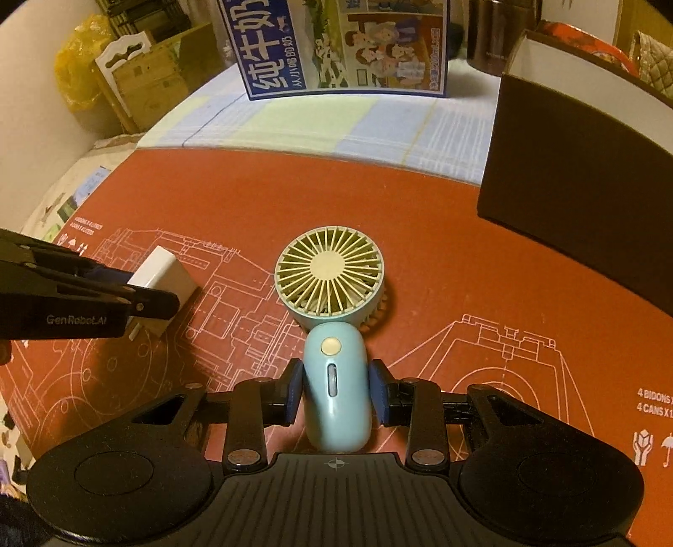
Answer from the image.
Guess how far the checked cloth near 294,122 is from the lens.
33 cm

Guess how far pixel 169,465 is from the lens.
5 cm

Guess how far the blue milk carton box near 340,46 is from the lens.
30 cm

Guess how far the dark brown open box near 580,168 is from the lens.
14 cm

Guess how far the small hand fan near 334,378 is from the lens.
13 cm

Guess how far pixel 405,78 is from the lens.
32 cm

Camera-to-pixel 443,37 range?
26 cm

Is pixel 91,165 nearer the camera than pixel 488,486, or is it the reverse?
pixel 488,486

